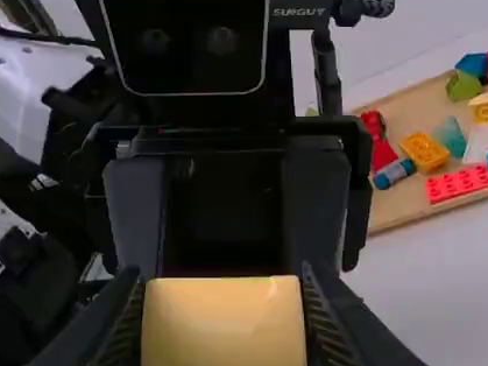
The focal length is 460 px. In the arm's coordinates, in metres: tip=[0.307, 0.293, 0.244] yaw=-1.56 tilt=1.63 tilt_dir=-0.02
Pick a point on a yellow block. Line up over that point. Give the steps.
Yellow block: pixel (217, 336)
Going straight down, the gripper lands at: (226, 288)
Error right in the picture ≈ -0.003 m
Error up in the picture ≈ -0.009 m
Picture right, in the arm's axes = (cos(yaw), sin(yaw)) = (cos(-1.56), sin(-1.56)) = (0.011, -1.000)
Picture up, in the arm's axes = (-sin(yaw), cos(yaw)) = (1.000, 0.011)
Move = error right * picture right + error up * picture up = -0.003 * (0.011, -1.000) + (-0.009) * (1.000, 0.011) = (-0.009, 0.003) m
Target = tip + move = (0.307, 0.293) + (-0.009, 0.003) = (0.298, 0.296) m
Length of the move = sqrt((-0.009)^2 + 0.003^2) = 0.009 m
Already lined up (within 0.02 m)? 0.009 < 0.02, so yes
